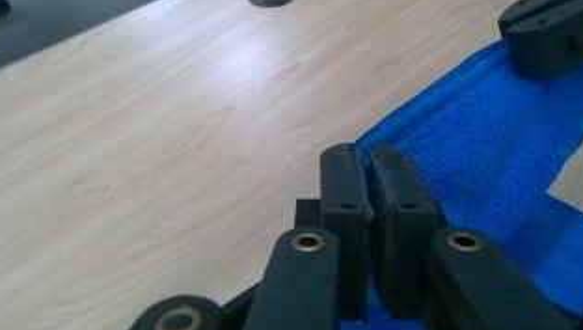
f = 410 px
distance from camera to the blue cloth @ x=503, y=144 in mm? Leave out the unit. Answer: 133
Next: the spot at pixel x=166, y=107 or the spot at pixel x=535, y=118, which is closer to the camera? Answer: spot at pixel x=535, y=118
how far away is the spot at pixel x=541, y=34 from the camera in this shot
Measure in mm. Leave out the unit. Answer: 133
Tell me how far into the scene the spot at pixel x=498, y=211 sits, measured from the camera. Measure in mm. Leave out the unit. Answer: 134
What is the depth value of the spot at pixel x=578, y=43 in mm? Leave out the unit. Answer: 131
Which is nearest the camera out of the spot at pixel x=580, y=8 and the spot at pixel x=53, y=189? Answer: spot at pixel x=580, y=8
